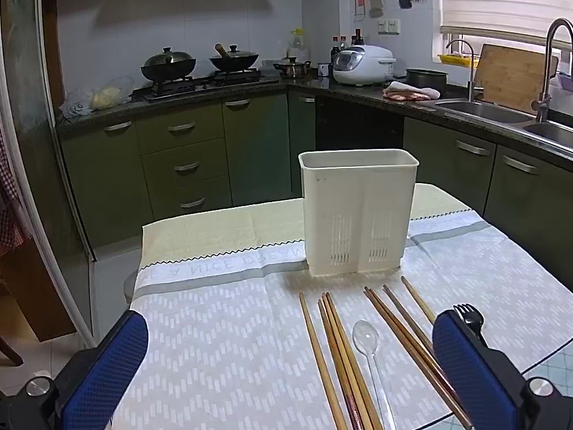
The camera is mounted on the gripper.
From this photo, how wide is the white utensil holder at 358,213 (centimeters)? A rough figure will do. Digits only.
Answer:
14
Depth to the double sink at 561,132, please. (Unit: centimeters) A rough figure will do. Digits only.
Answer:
98
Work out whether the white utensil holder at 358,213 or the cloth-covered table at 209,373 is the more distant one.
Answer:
white utensil holder
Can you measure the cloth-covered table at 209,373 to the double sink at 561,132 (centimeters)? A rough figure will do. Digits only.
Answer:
139
